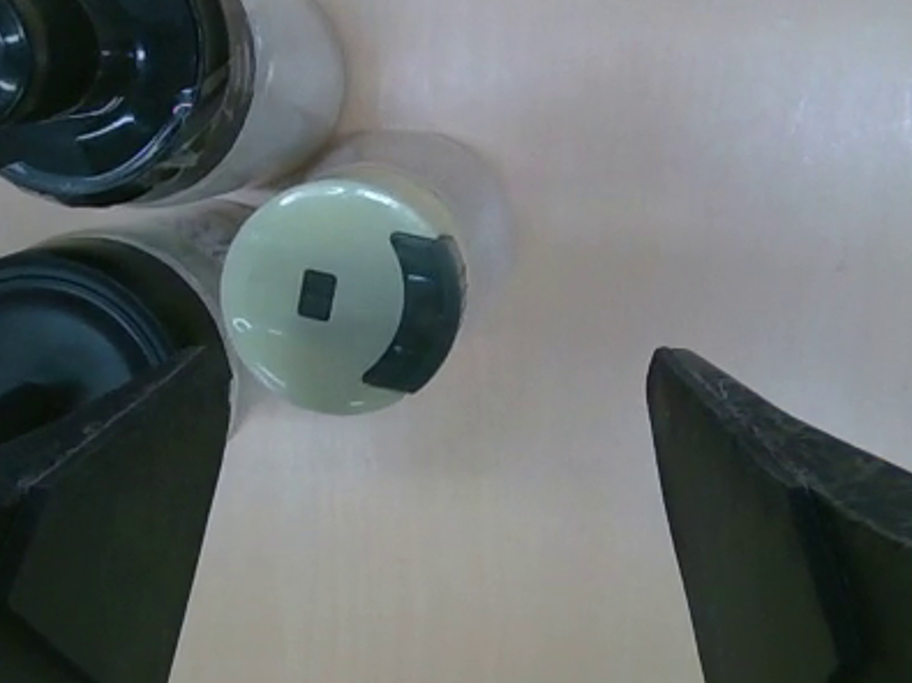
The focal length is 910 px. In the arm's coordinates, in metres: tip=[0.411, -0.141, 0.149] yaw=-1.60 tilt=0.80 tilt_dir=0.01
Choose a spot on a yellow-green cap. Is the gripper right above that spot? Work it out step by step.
Yellow-green cap: pixel (342, 291)
Spot straight below the gripper: (447, 339)
Offset right in the image ~ -0.020 m
Offset up in the image ~ 0.009 m
Image right, in the arm's axes = (cos(yaw), sin(yaw)) = (cos(-1.60), sin(-1.60)) = (-0.029, -1.000)
Image up, in the arm's axes = (-sin(yaw), cos(yaw)) = (1.000, -0.029)
Move = offset right * image right + offset up * image up = -0.020 * (-0.029, -1.000) + 0.009 * (1.000, -0.029) = (0.010, 0.020) m
Target = tip + move = (0.411, -0.141) + (0.010, 0.020) = (0.421, -0.121) m
Length of the move = sqrt(0.010**2 + 0.020**2) = 0.022 m
Lined up (within 0.02 m)? 0.022 >= 0.02, so no
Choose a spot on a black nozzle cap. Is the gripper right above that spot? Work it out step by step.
Black nozzle cap: pixel (51, 47)
Spot straight below the gripper: (447, 339)
Offset right in the image ~ -0.059 m
Offset up in the image ~ 0.051 m
Image right, in the arm's axes = (cos(yaw), sin(yaw)) = (cos(-1.60), sin(-1.60)) = (-0.029, -1.000)
Image up, in the arm's axes = (-sin(yaw), cos(yaw)) = (1.000, -0.029)
Move = offset right * image right + offset up * image up = -0.059 * (-0.029, -1.000) + 0.051 * (1.000, -0.029) = (0.053, 0.058) m
Target = tip + move = (0.411, -0.141) + (0.053, 0.058) = (0.464, -0.083) m
Length of the move = sqrt(0.053**2 + 0.058**2) = 0.079 m
Lined up (within 0.02 m)? 0.079 >= 0.02, so no
